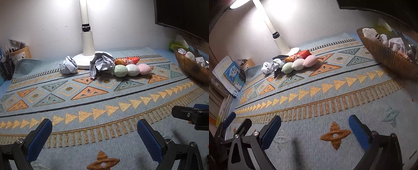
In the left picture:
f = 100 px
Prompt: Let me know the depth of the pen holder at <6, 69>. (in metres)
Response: It's roughly 0.306 m from the lens.

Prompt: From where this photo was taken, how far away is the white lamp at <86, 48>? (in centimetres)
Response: Maybe 38.0 cm.

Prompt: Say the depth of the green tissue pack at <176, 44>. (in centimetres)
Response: About 49.4 cm.

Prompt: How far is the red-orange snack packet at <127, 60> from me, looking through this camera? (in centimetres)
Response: 28.7 cm or so.

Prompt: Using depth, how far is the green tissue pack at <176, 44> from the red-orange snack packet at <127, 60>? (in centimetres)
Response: Just about 48.3 cm.

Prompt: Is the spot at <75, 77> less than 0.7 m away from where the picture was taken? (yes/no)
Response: yes

